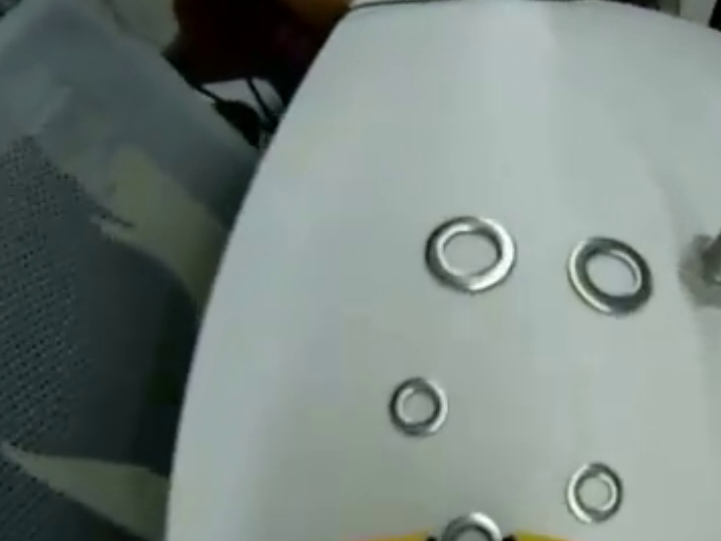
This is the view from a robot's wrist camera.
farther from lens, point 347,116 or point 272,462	point 347,116
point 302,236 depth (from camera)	19.0 cm
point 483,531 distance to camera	10.7 cm
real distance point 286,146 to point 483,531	20.8 cm
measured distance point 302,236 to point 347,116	9.0 cm
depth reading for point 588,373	12.9 cm
